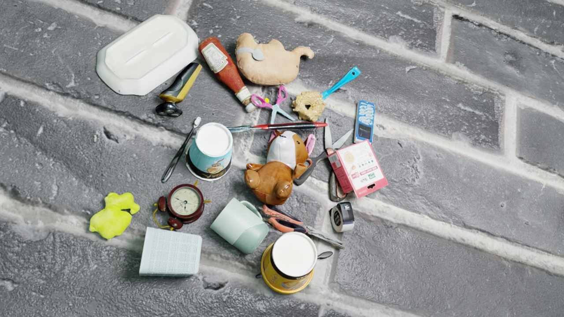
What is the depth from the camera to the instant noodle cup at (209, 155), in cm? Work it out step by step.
Opposite edges: (209, 122), (209, 181)
Actual size parallel to the image plane ≈ 13.0 cm
Size in pixels = 181 - 122 = 59 px
Focal length ≈ 400 px
Depth = focal length × actual size / size in pixels = 400 × 13.0 / 59 = 88.1 cm
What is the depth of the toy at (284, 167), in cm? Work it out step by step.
Opposite edges: (312, 134), (265, 204)
Actual size parallel to the image plane ≈ 19.4 cm
Size in pixels = √((312 - 265)² + (204 - 134)²) = 84 px
Depth = focal length × actual size / size in pixels = 400 × 19.4 / 84 = 92.4 cm
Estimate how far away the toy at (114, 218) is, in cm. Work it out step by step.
Opposite edges: (130, 193), (100, 235)
Actual size parallel to the image plane ≈ 10.8 cm
Size in pixels = √((130 - 100)² + (235 - 193)²) = 52 px
Depth = focal length × actual size / size in pixels = 400 × 10.8 / 52 = 83.1 cm
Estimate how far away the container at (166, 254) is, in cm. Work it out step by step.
Opposite edges: (142, 251), (200, 251)
Actual size parallel to the image plane ≈ 11.9 cm
Size in pixels = 200 - 142 = 58 px
Depth = focal length × actual size / size in pixels = 400 × 11.9 / 58 = 82.1 cm
